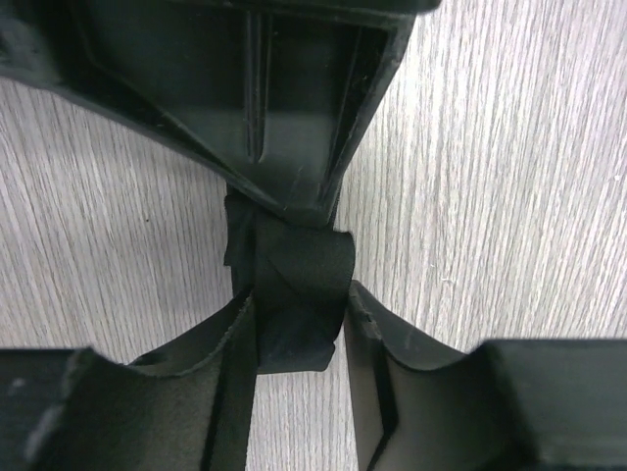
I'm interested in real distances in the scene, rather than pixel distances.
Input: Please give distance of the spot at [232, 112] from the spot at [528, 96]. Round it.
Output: About 11 centimetres.
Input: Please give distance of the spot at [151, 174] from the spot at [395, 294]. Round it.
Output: About 11 centimetres.
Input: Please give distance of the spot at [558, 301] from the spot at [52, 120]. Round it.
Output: About 21 centimetres.
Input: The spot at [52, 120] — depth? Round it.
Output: About 13 centimetres.
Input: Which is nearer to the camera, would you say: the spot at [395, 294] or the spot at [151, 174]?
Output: Should be the spot at [151, 174].
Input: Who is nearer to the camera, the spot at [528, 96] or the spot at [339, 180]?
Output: The spot at [339, 180] is in front.
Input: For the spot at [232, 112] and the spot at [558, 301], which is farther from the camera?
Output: Looks like the spot at [558, 301].
